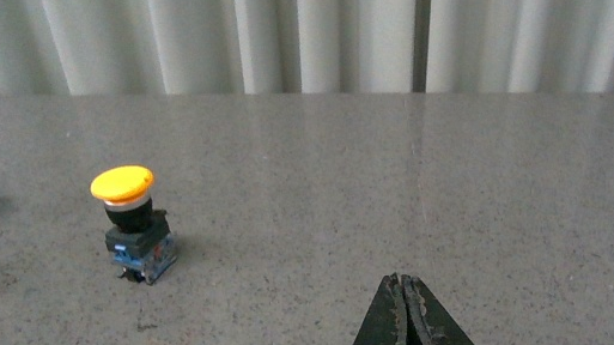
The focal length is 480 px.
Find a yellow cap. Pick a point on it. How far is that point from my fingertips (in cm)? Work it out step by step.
Where the fingertips would meet: pixel (382, 290), depth ≈ 10.0 cm
Yellow cap: pixel (125, 183), depth ≈ 31.4 cm
Forward = object depth − fingertip depth = 31.4 − 10.0 = 21.4 cm
Right of the fingertips ≈ -15.4 cm
Down from the fingertips ≈ -2.2 cm
Distance = √(forward² + right² + down²) = √(21.4² + (-15.4)² + (-2.2)²) = 26.5 cm
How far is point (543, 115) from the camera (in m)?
0.608
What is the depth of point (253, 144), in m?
0.541
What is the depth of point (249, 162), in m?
0.503
